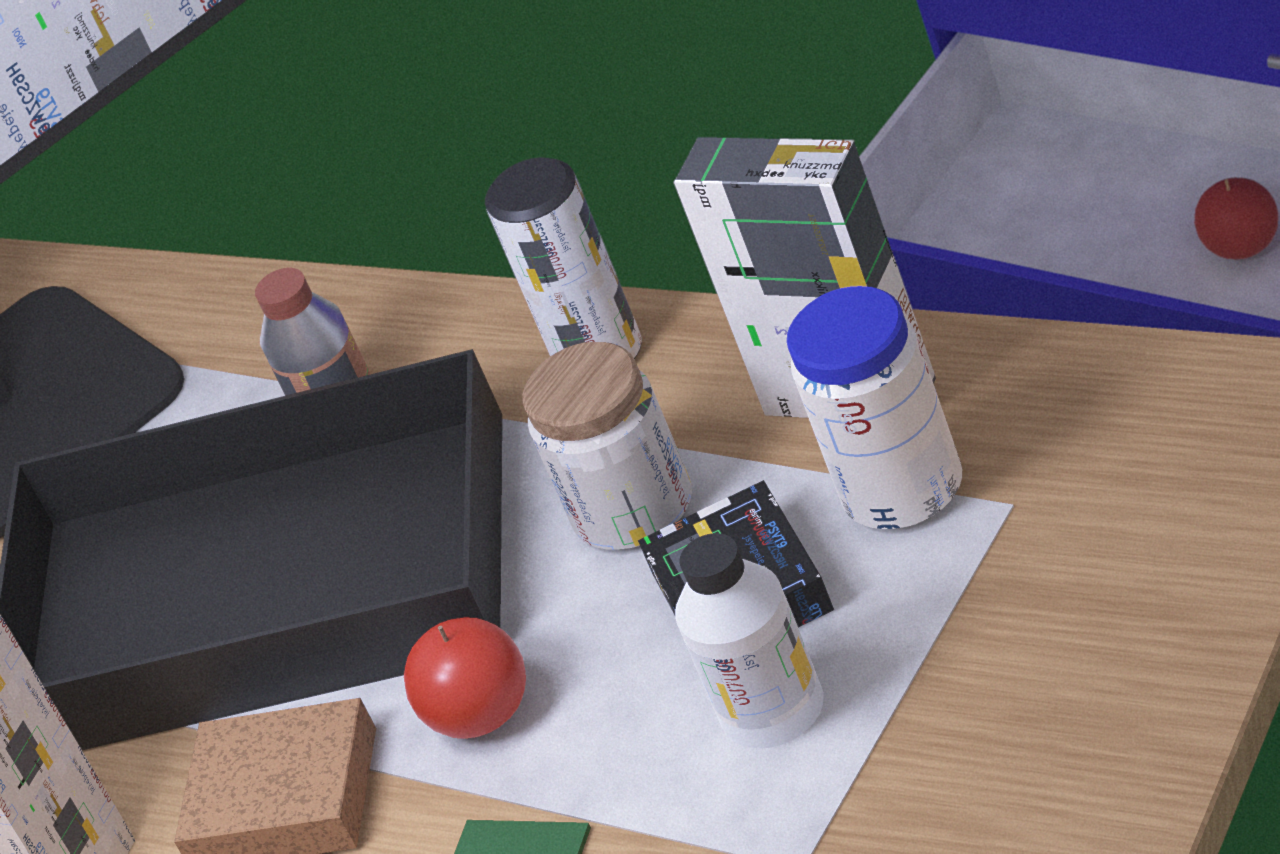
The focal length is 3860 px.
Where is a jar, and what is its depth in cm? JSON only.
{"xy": [873, 407], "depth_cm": 199.5}
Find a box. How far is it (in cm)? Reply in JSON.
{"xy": [278, 781], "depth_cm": 202.7}
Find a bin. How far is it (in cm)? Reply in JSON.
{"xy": [256, 549], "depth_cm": 220.4}
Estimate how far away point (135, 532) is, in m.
2.25
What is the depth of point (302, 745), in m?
2.04
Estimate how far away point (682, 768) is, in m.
1.98
